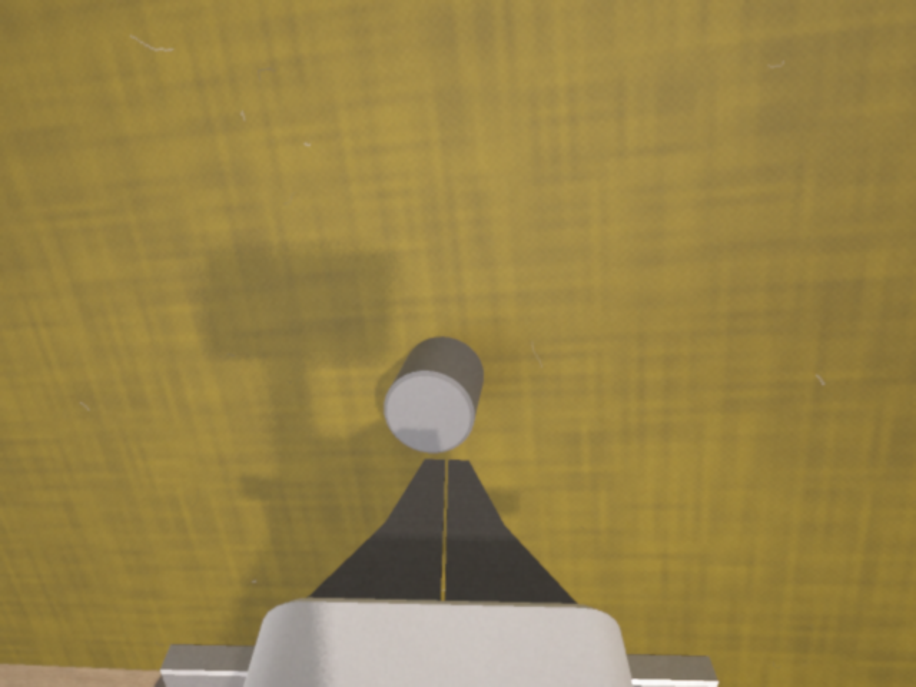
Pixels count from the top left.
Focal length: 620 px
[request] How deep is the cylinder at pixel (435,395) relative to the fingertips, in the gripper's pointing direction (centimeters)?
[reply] 4.2
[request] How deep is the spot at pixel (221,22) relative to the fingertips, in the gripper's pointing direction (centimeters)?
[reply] 10.4
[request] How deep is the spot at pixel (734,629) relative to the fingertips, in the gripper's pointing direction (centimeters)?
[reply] 4.0
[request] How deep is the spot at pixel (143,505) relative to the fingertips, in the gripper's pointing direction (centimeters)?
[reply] 8.0
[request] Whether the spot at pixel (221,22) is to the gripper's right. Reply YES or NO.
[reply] NO
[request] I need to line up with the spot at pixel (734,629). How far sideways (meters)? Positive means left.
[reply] -0.119
